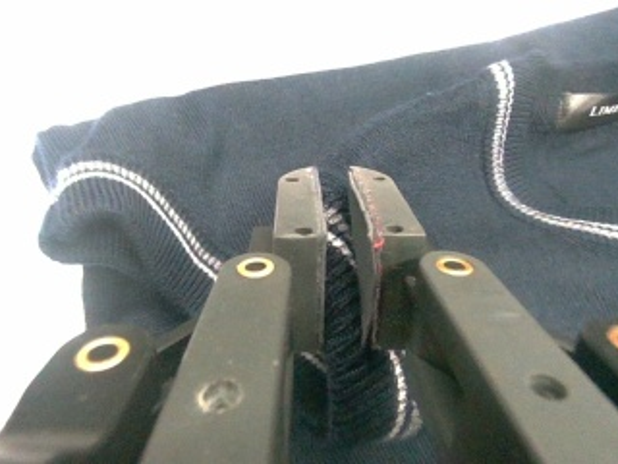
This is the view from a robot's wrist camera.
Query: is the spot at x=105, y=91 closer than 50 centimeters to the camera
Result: Yes.
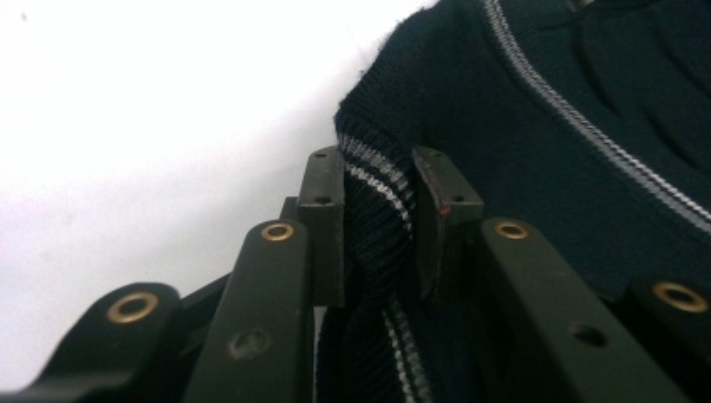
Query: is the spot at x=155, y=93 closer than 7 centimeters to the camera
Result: No.
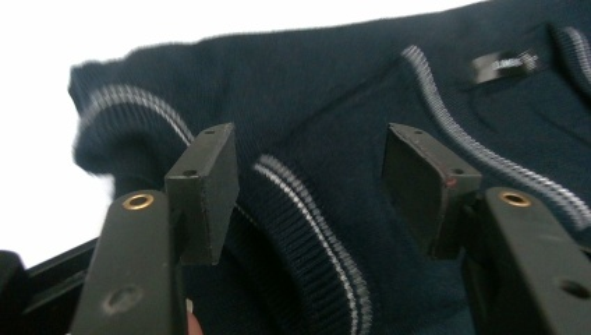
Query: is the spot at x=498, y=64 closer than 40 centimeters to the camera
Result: Yes.
